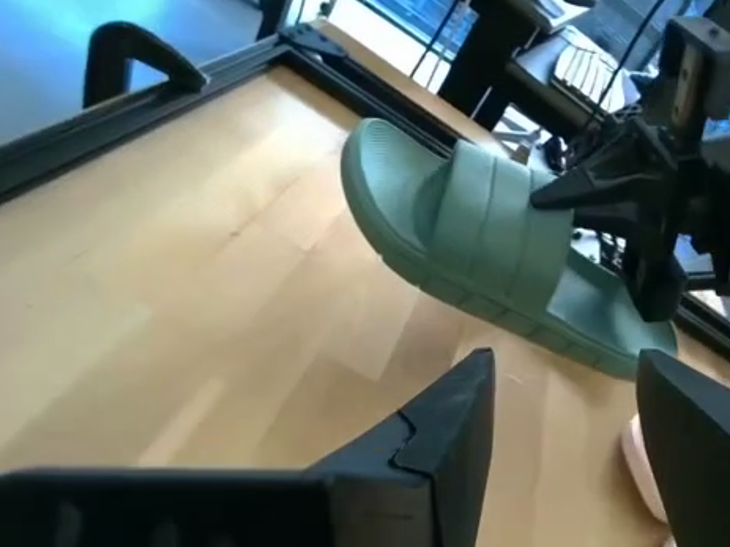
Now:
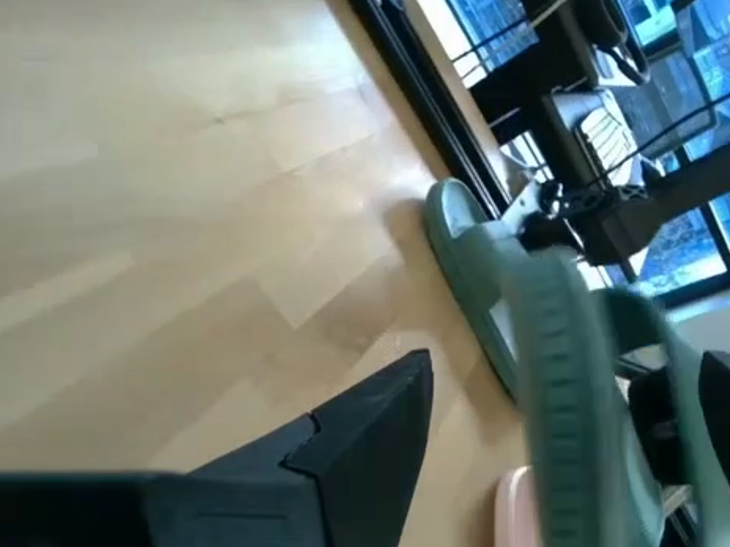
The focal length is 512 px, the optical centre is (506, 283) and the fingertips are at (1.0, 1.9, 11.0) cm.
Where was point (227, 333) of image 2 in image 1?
[324, 409]
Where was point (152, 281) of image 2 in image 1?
[244, 393]
